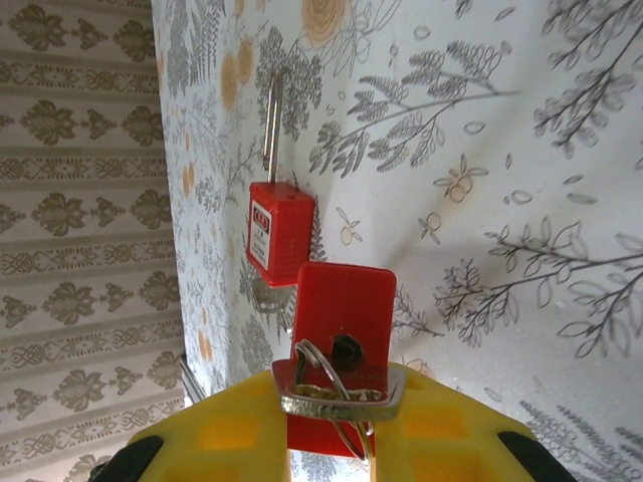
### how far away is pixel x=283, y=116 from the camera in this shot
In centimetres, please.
About 21.2cm

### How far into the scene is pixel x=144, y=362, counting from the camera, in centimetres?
About 66.6cm

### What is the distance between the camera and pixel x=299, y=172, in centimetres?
About 20.1cm

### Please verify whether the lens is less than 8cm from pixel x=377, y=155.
No

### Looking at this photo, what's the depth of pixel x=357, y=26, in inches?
About 5.8in

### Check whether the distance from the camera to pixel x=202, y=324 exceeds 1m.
No

